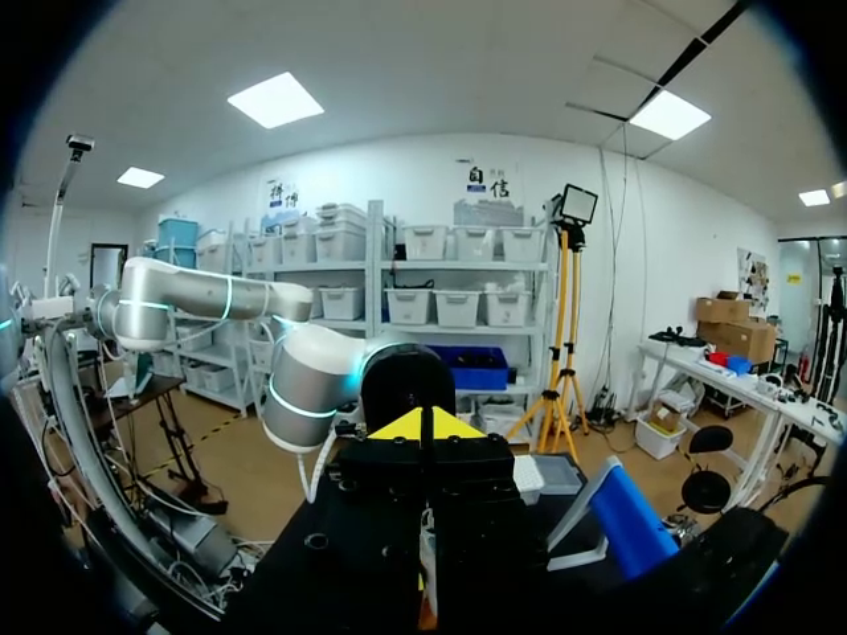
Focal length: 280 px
**Question:** Estimate the white box at <457, 307>'s real width, not how big it looks in the image. Report lengths in feet. Leave out the unit.
**Answer:** 0.8

